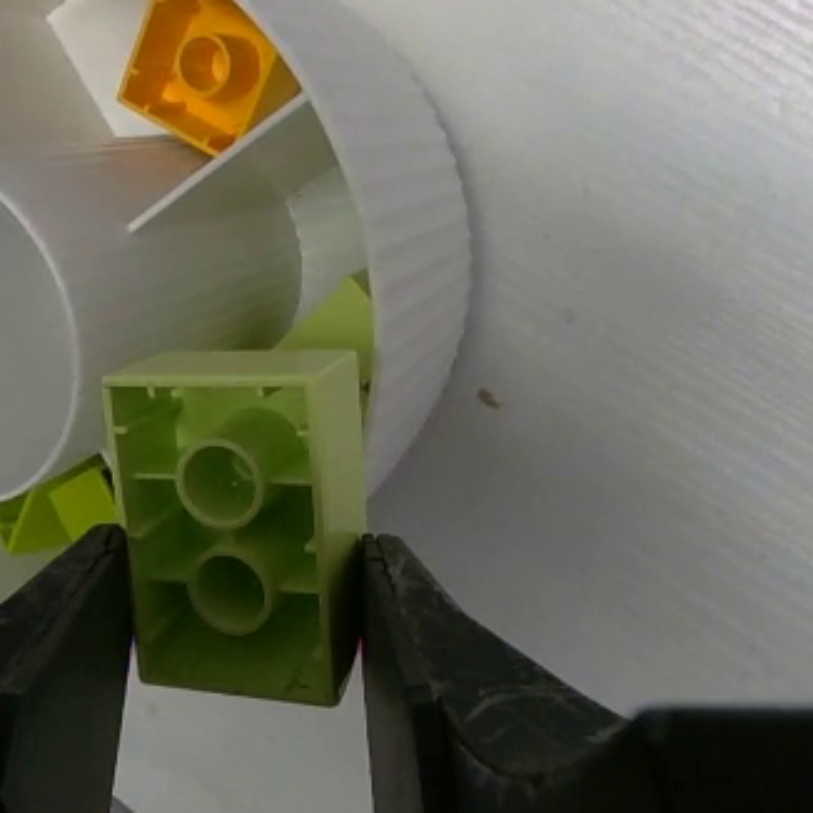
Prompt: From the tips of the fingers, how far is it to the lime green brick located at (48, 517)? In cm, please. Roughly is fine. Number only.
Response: 10

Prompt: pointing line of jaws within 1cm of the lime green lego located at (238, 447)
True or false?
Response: false

